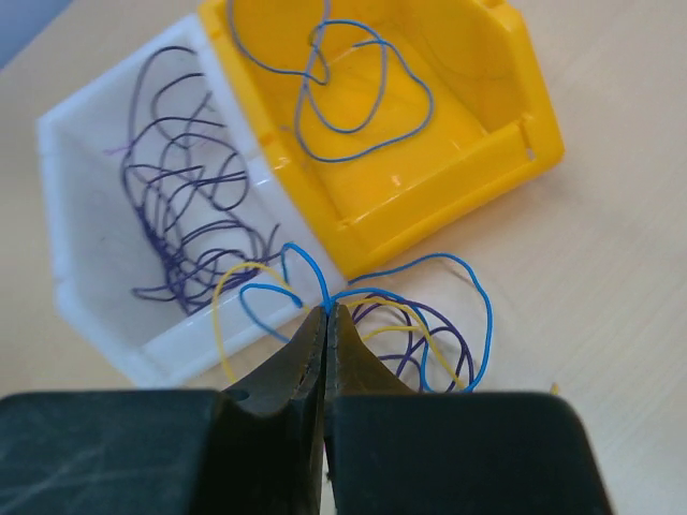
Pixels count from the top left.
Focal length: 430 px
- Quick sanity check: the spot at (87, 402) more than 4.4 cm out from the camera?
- No.
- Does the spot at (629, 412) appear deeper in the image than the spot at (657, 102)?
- No.
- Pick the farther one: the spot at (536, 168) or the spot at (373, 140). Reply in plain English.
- The spot at (373, 140) is more distant.
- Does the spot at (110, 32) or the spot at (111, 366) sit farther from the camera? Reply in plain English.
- The spot at (110, 32) is deeper.
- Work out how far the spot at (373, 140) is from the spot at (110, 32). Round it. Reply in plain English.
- Around 34 cm, point to point.
